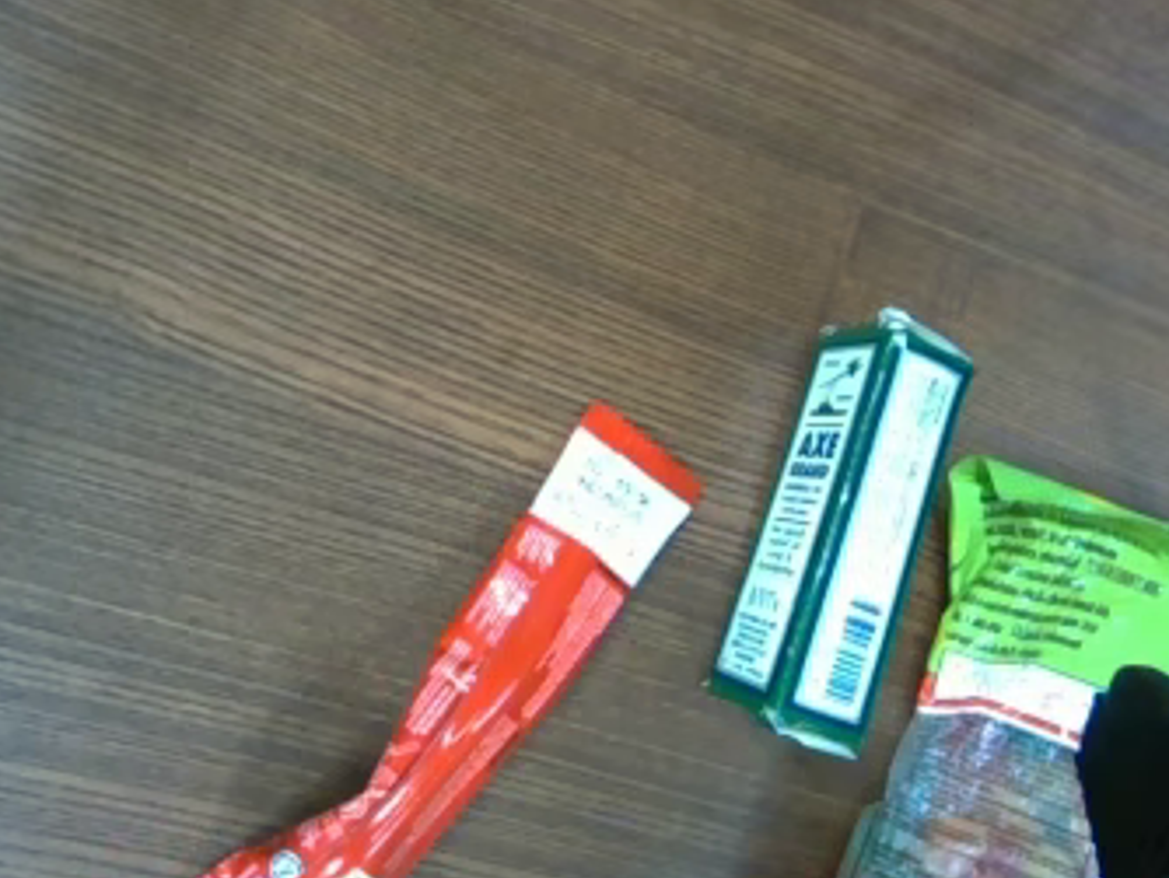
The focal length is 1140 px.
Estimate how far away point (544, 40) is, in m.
0.285
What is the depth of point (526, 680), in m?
0.251
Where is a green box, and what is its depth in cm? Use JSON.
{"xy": [880, 414], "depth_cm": 25.8}
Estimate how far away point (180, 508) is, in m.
0.249
